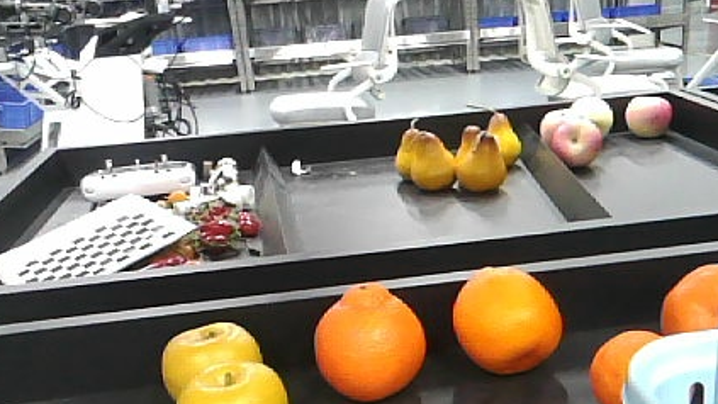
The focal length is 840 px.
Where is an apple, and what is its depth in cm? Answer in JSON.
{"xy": [649, 112], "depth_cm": 149.1}
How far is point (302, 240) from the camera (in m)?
1.115
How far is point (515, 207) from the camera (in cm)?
120.3
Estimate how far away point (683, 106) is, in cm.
151.1
